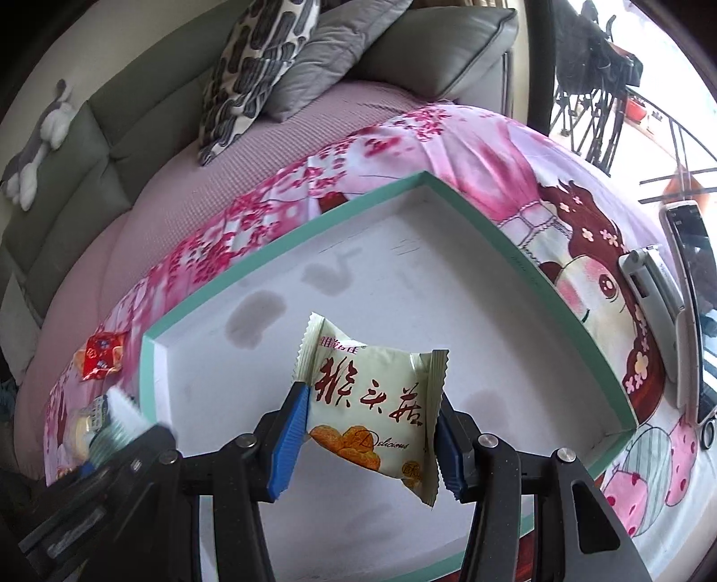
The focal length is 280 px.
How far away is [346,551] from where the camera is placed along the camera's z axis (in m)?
0.11

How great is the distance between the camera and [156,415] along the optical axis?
0.544ft

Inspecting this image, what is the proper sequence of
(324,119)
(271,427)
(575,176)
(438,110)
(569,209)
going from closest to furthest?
1. (271,427)
2. (569,209)
3. (575,176)
4. (438,110)
5. (324,119)

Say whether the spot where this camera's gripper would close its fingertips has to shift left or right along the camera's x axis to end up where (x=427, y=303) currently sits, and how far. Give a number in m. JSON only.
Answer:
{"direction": "right", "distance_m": 0.039}

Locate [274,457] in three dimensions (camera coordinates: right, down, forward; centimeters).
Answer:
(-2.7, 4.2, 7.1)

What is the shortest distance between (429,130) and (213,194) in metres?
0.31

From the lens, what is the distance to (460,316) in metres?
0.16

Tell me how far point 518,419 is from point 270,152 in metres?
0.43

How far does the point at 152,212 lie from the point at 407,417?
0.53 m

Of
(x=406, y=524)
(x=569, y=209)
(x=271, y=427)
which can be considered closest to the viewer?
(x=271, y=427)

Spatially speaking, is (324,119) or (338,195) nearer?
(338,195)

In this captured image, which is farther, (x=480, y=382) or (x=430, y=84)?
(x=430, y=84)

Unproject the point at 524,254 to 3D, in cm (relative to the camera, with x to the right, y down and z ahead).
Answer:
(10.0, -3.9, 14.8)

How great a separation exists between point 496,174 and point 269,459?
28.5cm

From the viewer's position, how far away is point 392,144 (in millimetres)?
280

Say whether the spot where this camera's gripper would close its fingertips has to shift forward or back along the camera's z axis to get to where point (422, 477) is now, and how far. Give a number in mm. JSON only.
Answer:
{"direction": "back", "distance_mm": 38}

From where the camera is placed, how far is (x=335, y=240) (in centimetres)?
21.0

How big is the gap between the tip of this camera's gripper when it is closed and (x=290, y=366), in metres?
0.06

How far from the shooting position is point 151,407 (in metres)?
0.17

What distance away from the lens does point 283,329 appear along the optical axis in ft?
0.61

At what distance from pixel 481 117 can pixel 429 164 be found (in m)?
0.17

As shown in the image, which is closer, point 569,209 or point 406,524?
point 406,524

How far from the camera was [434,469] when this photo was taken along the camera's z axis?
0.293 feet

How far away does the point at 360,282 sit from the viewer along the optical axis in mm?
190

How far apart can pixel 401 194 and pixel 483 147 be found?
14.3 cm

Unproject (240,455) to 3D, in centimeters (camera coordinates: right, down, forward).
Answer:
(-3.6, 4.1, 6.8)

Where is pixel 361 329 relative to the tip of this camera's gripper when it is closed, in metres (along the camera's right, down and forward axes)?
(-0.002, -0.028, 0.043)
